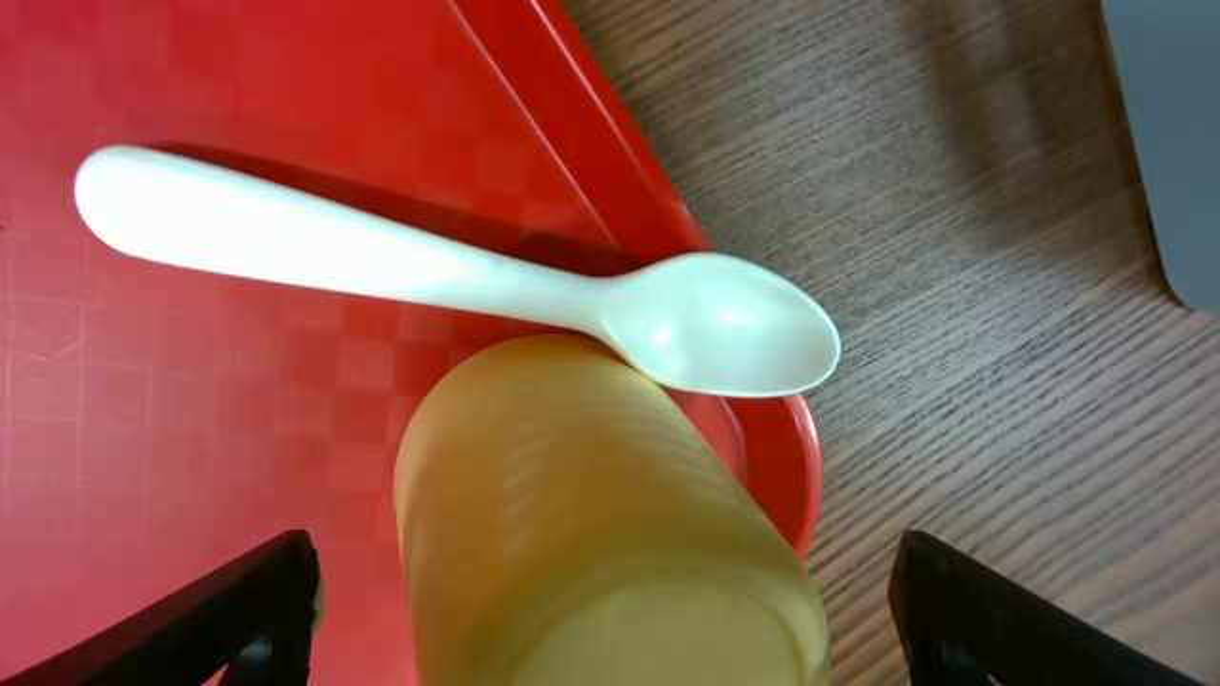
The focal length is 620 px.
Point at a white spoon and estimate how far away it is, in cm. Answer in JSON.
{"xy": [700, 317], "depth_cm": 14.7}
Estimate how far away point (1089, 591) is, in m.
0.221
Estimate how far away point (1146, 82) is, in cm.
17.8
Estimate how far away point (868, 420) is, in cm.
18.4
